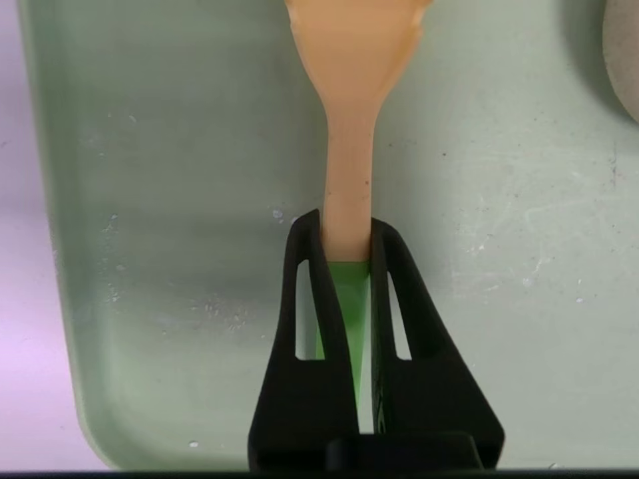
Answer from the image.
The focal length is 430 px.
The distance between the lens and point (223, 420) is 15.4 cm.
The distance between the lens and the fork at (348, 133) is 12.8 cm.
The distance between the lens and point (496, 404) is 15.2 cm.
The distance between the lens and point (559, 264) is 13.5 cm.
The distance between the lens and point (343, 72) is 12.2 cm.
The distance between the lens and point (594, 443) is 15.7 cm.
